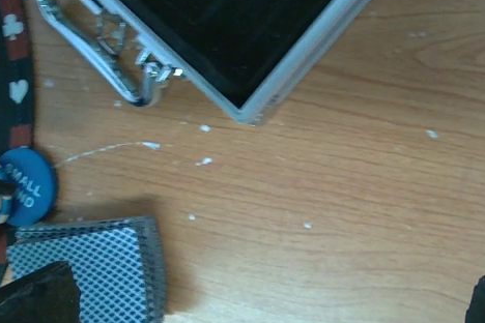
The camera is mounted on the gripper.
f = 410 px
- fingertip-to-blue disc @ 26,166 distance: 212 mm.
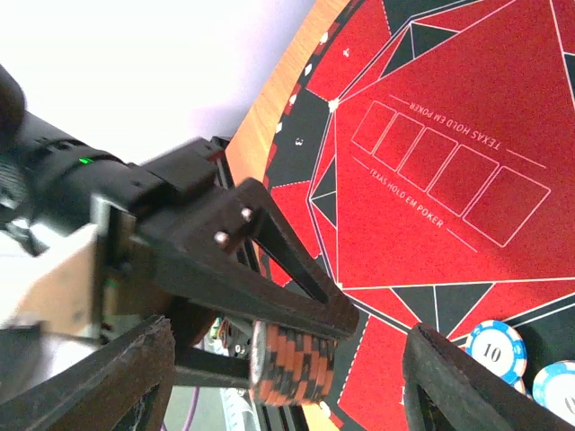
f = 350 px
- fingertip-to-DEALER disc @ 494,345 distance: 181 mm.
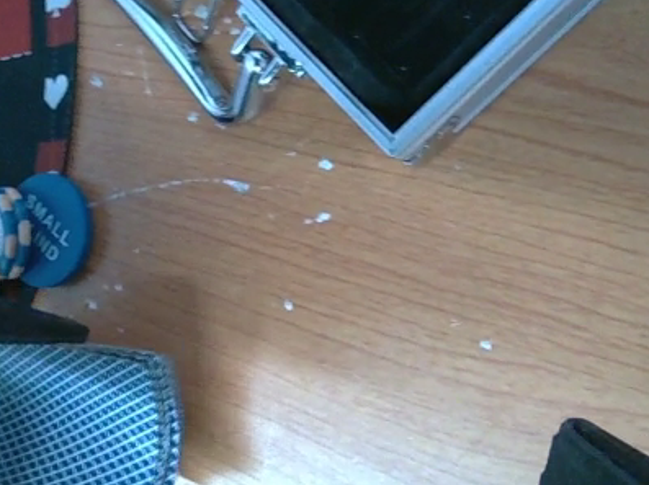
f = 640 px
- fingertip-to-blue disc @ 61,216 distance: 185 mm.
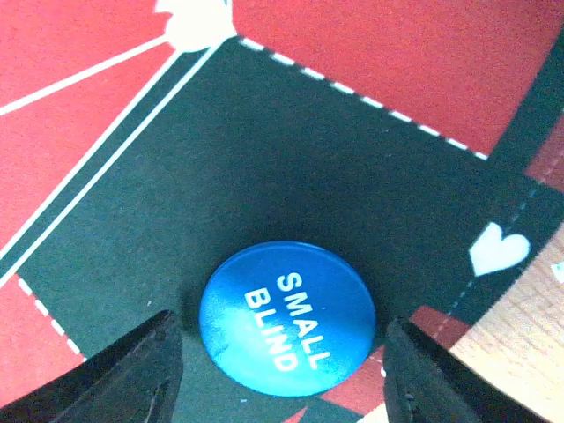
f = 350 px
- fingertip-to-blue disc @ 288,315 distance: 5 mm.
